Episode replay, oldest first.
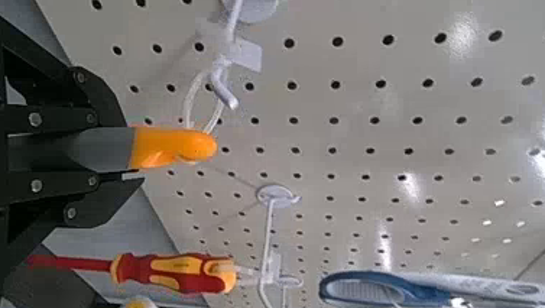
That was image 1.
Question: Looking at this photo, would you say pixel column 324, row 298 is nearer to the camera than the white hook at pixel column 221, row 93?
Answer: No

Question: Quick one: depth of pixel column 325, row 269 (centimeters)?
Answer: 37.6 cm

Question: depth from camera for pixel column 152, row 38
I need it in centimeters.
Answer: 20.1 cm

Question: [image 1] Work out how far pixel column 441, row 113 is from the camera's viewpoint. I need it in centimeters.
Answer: 21.3 cm

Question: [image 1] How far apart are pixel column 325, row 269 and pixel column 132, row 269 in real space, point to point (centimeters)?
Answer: 22.6 cm

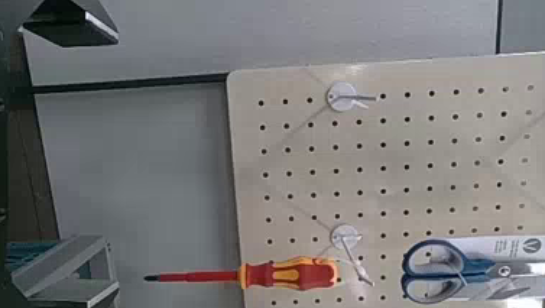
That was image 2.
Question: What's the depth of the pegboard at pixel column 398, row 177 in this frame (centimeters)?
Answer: 38.4 cm

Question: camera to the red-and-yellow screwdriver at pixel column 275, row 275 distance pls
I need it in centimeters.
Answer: 30.9 cm

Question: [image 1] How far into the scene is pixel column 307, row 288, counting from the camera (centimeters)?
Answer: 41.7 cm

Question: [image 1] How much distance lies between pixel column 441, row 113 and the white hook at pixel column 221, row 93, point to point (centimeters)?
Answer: 16.9 cm

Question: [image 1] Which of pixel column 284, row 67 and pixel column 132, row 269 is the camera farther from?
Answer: Pixel column 132, row 269

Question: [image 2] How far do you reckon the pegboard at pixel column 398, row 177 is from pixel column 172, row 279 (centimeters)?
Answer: 28.4 cm

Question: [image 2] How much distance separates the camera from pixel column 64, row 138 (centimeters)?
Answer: 41.2 cm

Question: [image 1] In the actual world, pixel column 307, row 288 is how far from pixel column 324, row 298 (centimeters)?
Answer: 20.1 cm

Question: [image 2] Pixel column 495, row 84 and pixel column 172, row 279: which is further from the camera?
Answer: Pixel column 495, row 84

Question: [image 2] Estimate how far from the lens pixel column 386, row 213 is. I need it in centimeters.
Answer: 39.0 cm

